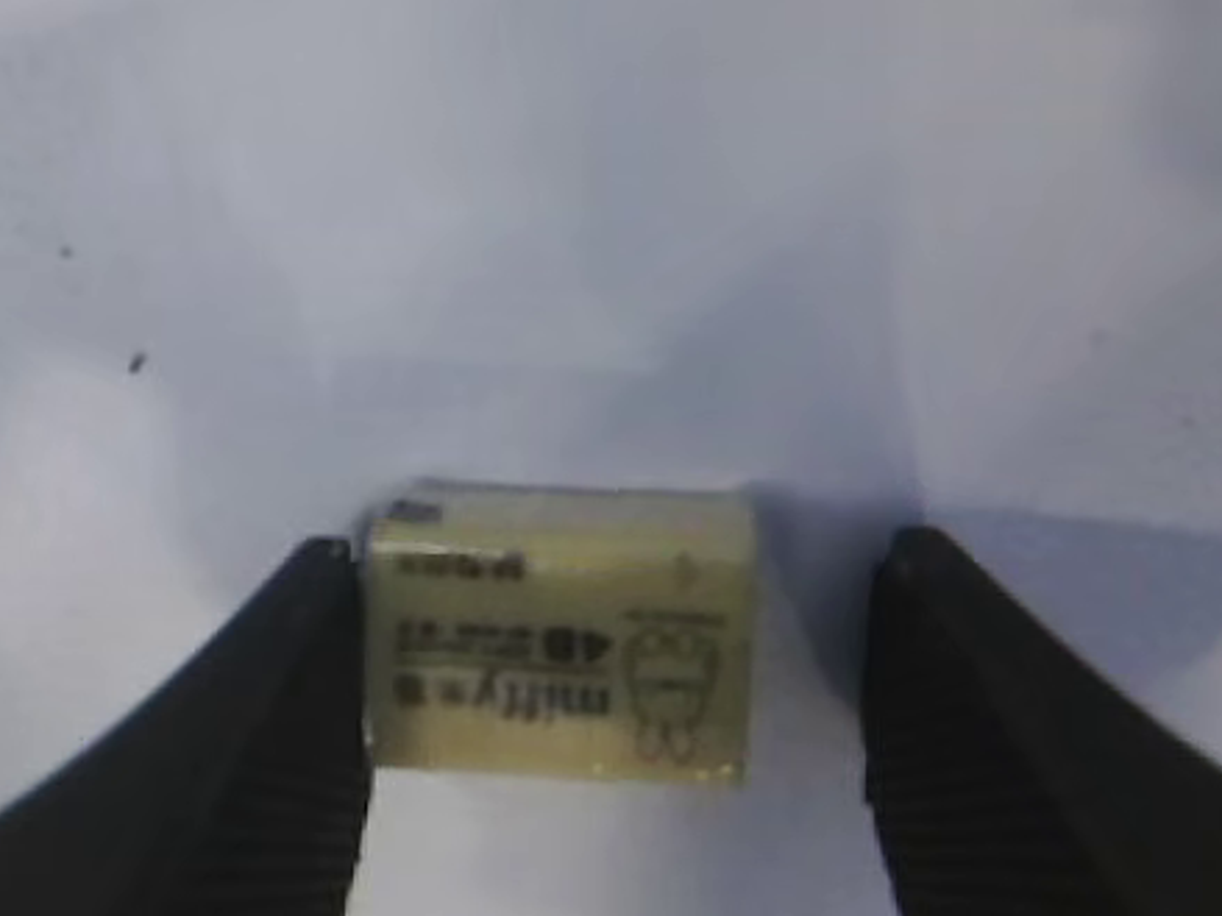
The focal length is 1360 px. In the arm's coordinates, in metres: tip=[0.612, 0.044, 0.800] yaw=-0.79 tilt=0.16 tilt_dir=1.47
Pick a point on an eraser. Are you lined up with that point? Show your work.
Eraser: at (555, 669)
Going straight down, the gripper lands at: (610, 573)
Gap right in the image ~ -0.004 m
Gap up in the image ~ -0.004 m
Image right, in the arm's axes = (cos(yaw), sin(yaw)) = (cos(-0.79), sin(-0.79)) = (0.704, -0.710)
Image up, in the arm's axes = (-sin(yaw), cos(yaw)) = (0.710, 0.704)
Move = gap right * image right + gap up * image up = -0.004 * (0.704, -0.710) + (-0.004) * (0.710, 0.704) = (-0.006, 0.000) m
Goal = tip + move = (0.612, 0.044) + (-0.006, 0.000) = (0.606, 0.044) m
Length of the move = sqrt((-0.006)**2 + 0.000**2) = 0.006 m
Lined up (within 0.02 m)? 0.006 < 0.02, so yes
